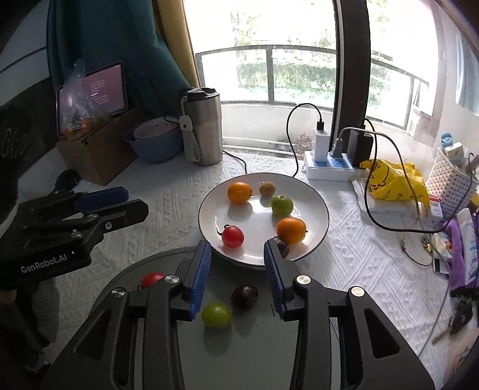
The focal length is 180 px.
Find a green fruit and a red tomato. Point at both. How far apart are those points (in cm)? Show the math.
Green fruit: at (216, 314), depth ≈ 14.7 cm
Red tomato: at (233, 236), depth ≈ 21.6 cm
Offset in the image plane ≈ 6.5 cm
Depth offset = 21.6 − 14.7 = 6.9 cm
Total distance = √(offset in the image plane² + depth offset²) = √(6.5² + 6.9²) = 9.5 cm
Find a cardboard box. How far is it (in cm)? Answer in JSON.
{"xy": [96, 156], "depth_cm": 32.8}
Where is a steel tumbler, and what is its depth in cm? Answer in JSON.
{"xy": [204, 126], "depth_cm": 33.8}
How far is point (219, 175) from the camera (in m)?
0.371
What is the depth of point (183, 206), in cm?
30.8
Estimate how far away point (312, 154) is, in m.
0.356
